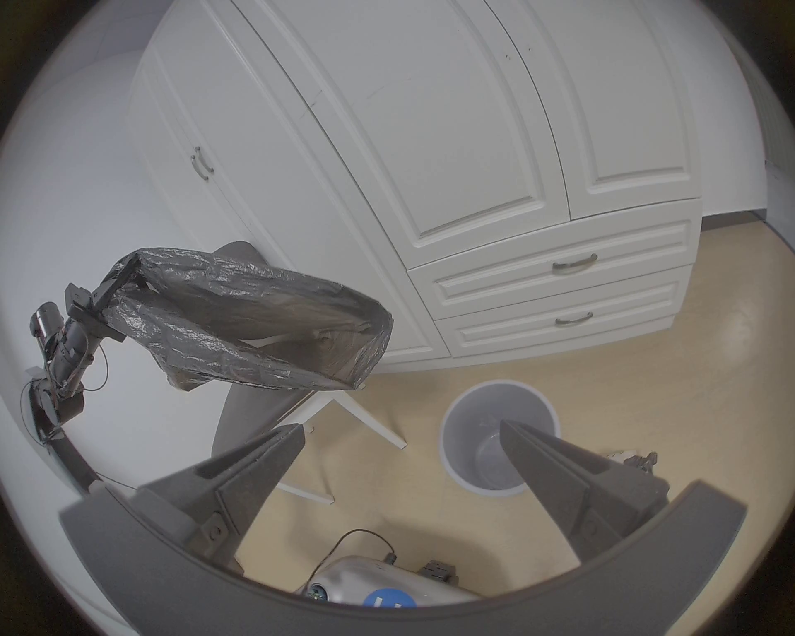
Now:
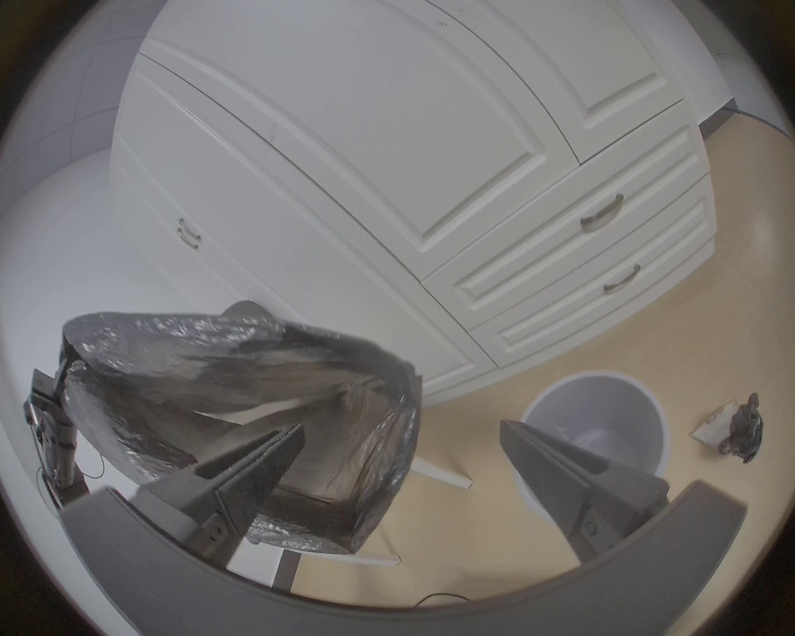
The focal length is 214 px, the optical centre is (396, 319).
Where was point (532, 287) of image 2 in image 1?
[496, 301]
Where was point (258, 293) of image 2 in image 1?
[257, 237]
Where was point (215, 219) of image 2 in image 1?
[234, 159]
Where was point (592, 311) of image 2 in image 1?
[541, 335]
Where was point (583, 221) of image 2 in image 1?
[555, 265]
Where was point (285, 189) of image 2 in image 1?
[311, 155]
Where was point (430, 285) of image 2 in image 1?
[414, 275]
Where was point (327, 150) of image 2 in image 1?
[361, 134]
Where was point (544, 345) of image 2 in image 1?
[494, 349]
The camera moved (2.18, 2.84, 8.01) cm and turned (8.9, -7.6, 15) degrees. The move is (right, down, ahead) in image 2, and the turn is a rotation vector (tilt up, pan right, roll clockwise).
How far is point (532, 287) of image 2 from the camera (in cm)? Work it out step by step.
Same point in image 1: (496, 301)
Lens distortion: too large to triangulate
Depth by eye ≈ 42.1 cm
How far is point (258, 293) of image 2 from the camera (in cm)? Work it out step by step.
Same point in image 1: (257, 237)
Lens distortion: too large to triangulate
Depth by eye ≈ 58.1 cm
